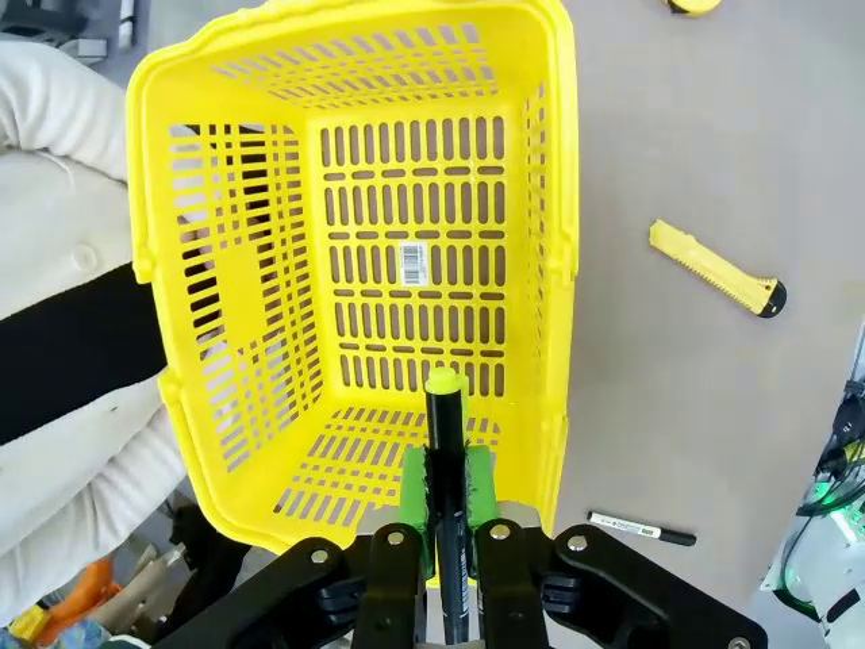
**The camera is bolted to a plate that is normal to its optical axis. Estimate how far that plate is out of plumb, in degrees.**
Approximately 67°

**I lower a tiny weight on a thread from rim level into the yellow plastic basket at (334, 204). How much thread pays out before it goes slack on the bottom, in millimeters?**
Approximately 186 millimetres

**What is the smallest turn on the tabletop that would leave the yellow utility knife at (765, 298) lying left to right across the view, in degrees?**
Approximately 18°

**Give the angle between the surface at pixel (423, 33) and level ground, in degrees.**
Approximately 84°

